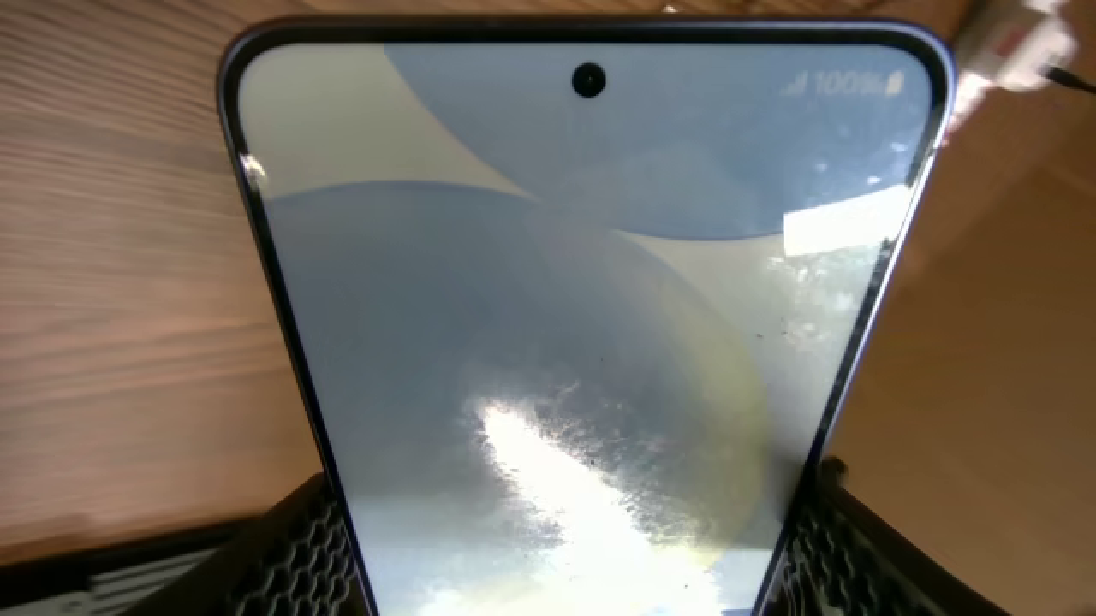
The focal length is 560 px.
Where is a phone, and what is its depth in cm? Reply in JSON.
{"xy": [579, 206], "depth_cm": 6.2}
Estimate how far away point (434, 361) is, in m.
0.073
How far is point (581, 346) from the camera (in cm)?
7.2
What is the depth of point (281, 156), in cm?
5.9
